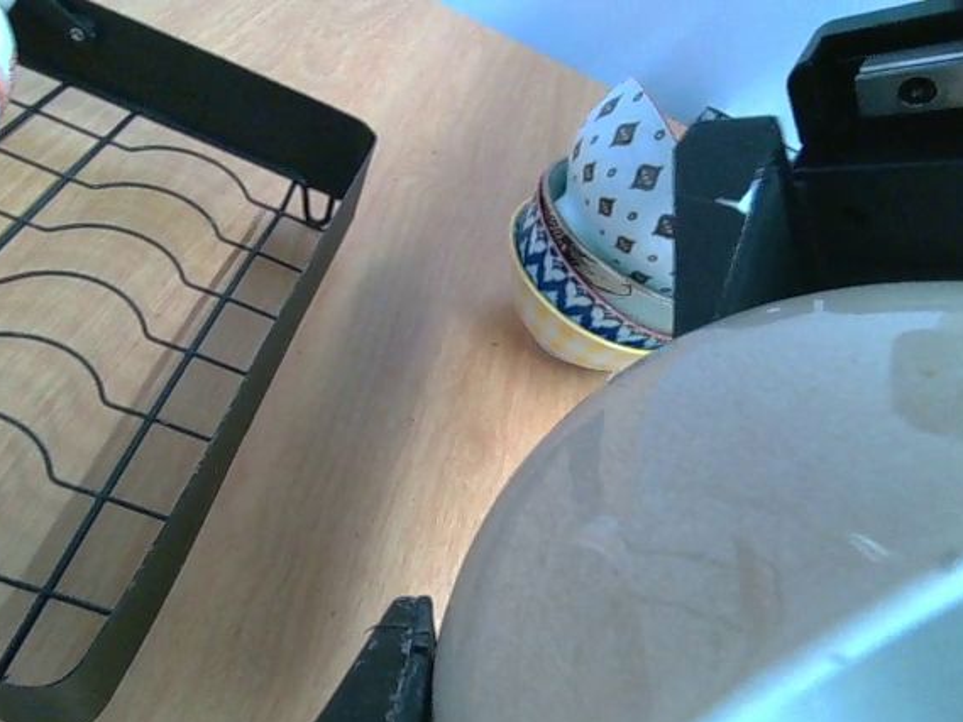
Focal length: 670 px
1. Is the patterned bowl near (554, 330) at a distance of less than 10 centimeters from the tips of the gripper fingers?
No
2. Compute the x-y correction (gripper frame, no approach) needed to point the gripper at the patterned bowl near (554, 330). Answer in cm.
4.2 to the right, then 4.4 down
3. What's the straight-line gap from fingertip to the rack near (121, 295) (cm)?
27.5
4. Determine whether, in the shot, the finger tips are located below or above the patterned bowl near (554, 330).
Below
